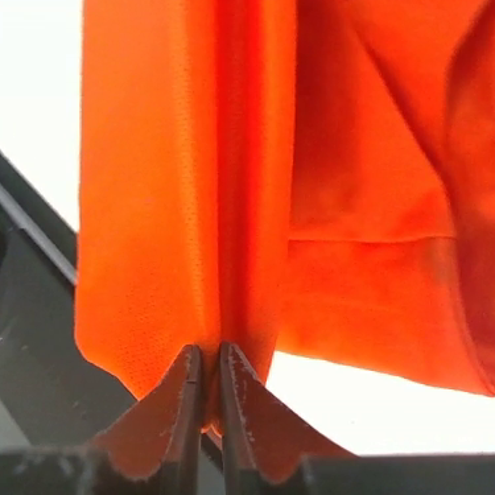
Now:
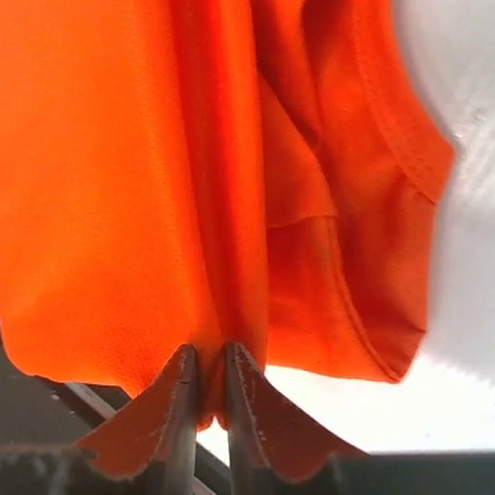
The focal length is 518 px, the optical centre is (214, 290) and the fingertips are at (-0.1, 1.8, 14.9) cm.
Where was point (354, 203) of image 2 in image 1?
[475, 228]
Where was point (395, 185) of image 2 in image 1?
out of view
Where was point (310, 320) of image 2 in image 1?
[415, 329]
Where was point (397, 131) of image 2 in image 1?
out of view
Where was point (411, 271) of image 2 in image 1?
out of view
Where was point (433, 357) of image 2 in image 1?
out of view
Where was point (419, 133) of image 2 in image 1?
out of view
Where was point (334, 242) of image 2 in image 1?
[453, 260]
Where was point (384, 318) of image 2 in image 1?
[490, 335]
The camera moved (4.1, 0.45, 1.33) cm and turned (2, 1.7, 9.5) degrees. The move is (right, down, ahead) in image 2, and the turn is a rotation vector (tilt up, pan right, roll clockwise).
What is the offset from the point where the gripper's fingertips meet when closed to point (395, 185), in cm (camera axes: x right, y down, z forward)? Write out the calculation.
Match in image 1: out of view, so can't triangulate
Estimated depth ≈ 16.9 cm
Right of the camera = (x − centre x) × depth ÷ focal length = (395 − 214) × 16.9 ÷ 518 = 5.9 cm
Down from the camera = (y − centre y) × depth ÷ focal length = (185 − 290) × 16.9 ÷ 518 = -3.4 cm
From the fingertips = (right, down, depth) − fingertips = (5.9, -3.4, 16.9) − (-0.1, 1.8, 14.9) = (6.0, -5.2, 2.0) cm
Between the fingers? no
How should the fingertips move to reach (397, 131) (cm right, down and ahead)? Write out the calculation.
Match in image 1: out of view, so can't triangulate
Estimated depth ≈ 16.4 cm
Right of the camera = (x − centre x) × depth ÷ focal length = (397 − 214) × 16.4 ÷ 518 = 5.8 cm
Down from the camera = (y − centre y) × depth ÷ focal length = (131 − 290) × 16.4 ÷ 518 = -5.0 cm
From the fingertips = (right, down, depth) − fingertips = (5.8, -5.0, 16.4) − (-0.1, 1.8, 14.9) = (5.9, -6.8, 1.5) cm
Between the fingers? no
